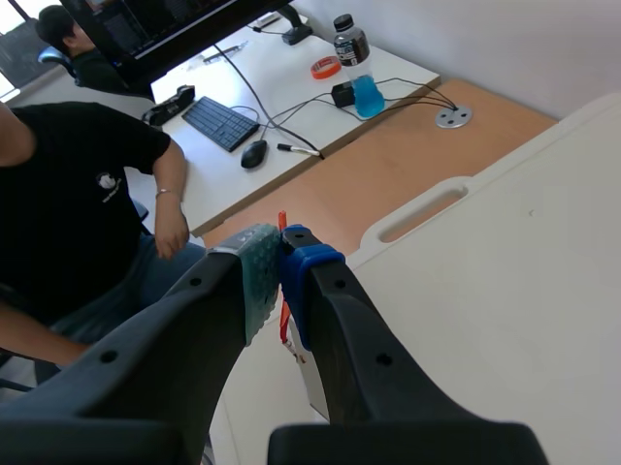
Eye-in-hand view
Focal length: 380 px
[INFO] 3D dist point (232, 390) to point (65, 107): 81.2 cm
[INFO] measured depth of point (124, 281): 99.6 cm
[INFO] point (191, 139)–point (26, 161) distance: 49.8 cm
